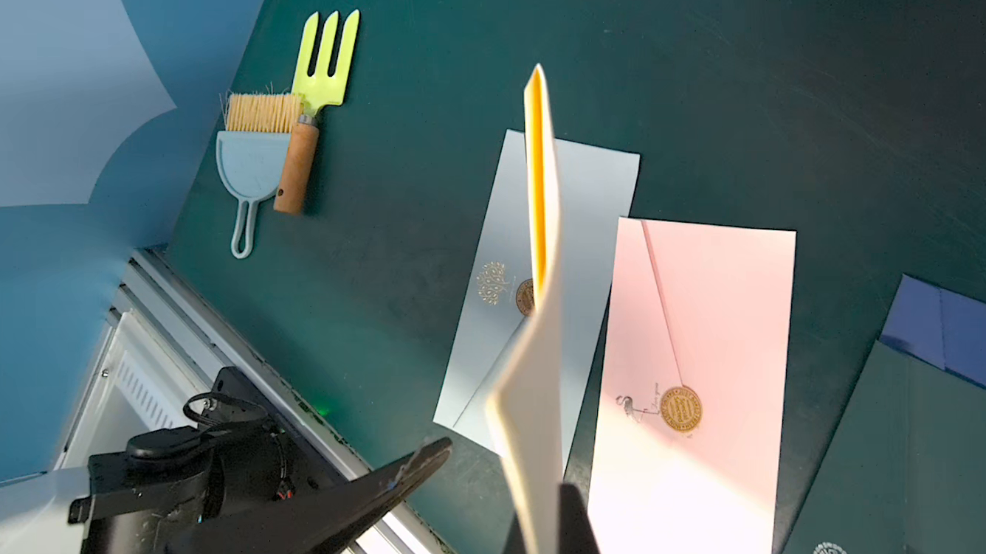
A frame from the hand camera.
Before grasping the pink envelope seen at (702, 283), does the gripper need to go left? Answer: No.
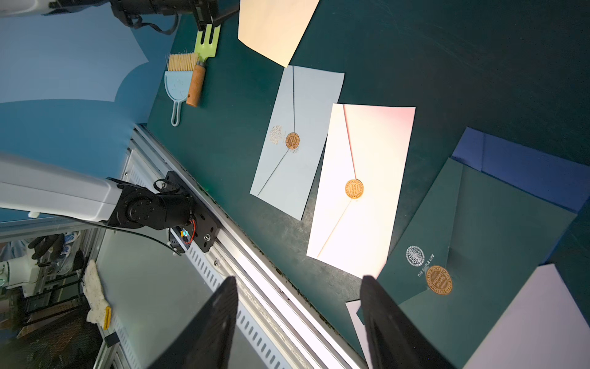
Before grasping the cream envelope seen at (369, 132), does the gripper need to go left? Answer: No.
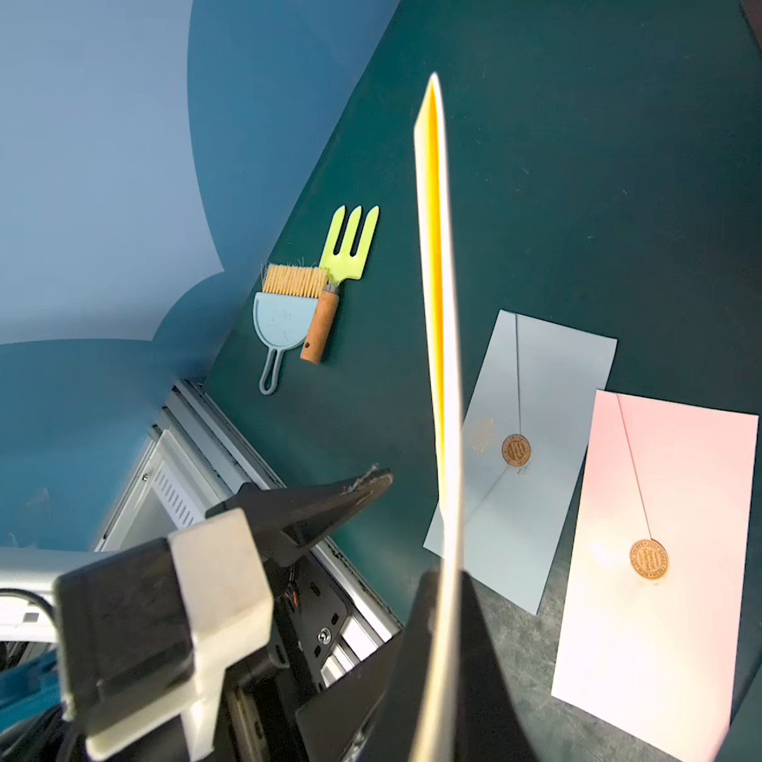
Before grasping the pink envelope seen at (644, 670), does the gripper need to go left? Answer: No.
